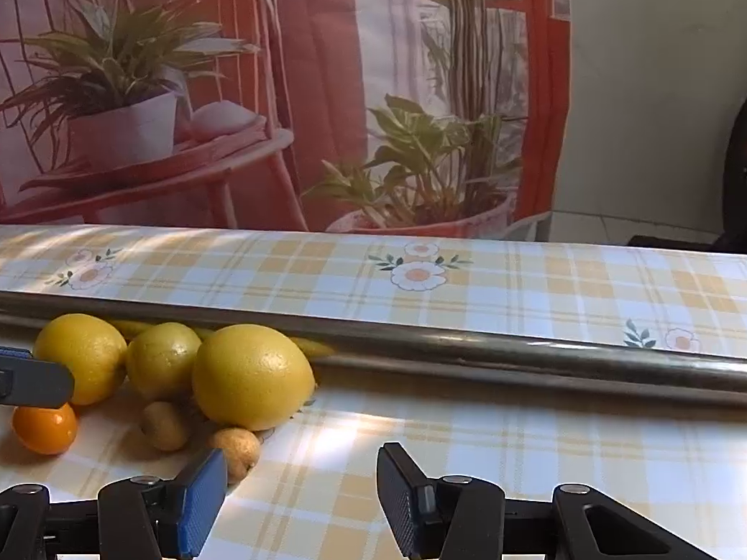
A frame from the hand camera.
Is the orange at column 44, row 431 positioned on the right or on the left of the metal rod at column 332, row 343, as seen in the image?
left

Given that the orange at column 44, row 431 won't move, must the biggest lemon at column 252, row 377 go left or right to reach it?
left

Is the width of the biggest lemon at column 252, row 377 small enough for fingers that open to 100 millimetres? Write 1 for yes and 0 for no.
1

